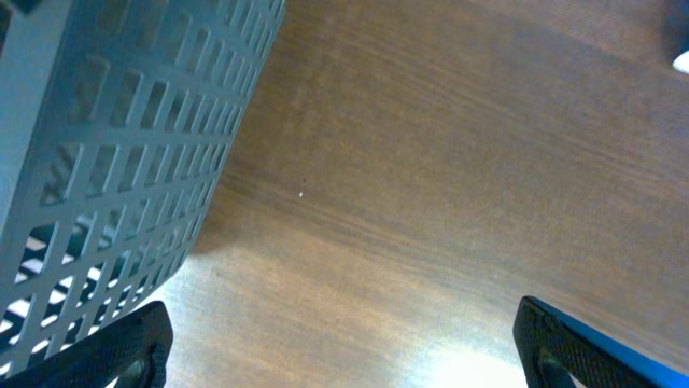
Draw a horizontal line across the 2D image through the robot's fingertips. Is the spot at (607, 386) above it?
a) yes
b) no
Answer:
b) no
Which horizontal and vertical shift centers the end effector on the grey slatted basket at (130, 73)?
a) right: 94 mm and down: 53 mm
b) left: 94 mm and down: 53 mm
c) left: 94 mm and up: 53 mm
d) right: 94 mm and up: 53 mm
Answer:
c) left: 94 mm and up: 53 mm
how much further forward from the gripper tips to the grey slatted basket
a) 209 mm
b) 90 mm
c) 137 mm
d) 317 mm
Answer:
b) 90 mm
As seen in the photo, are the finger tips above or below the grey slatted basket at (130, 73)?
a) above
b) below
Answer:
b) below
